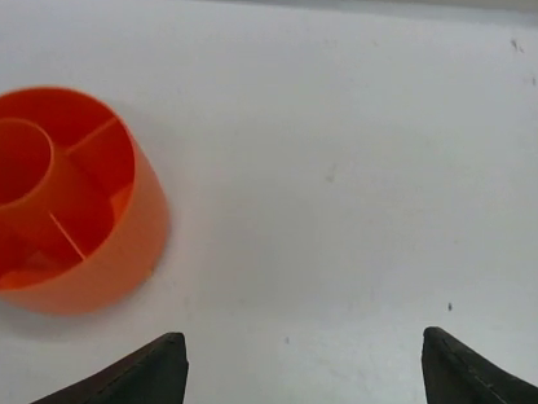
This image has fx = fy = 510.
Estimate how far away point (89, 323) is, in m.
0.396
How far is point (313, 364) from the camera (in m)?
0.384
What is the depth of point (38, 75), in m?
0.470
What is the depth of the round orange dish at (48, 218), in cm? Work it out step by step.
Real size: about 14.9 cm
Opposite edges: (7, 299), (83, 94)
Size in pixels = sqrt((83 - 7)^2 + (299 - 94)^2) = 219 px
Depth = focal length * real size / size in pixels = 510 * 14.9 / 219 = 34.7 cm
